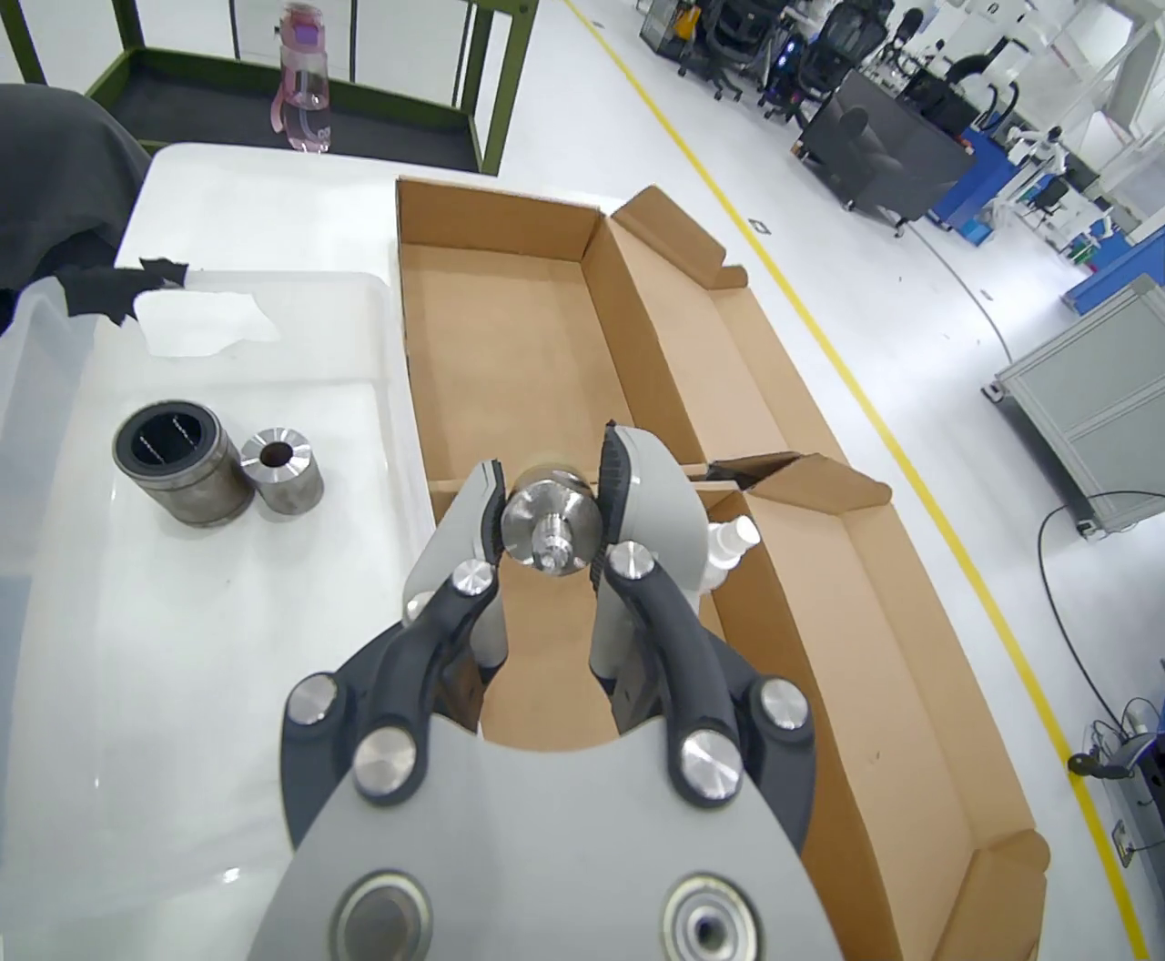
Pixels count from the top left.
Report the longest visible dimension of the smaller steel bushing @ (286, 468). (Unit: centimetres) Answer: 6.1 centimetres.
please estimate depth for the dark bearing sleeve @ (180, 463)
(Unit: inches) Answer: 8.9 inches.
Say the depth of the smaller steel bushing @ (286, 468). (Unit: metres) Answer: 0.261 metres.
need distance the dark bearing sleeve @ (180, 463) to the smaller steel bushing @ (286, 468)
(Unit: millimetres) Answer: 50 millimetres.
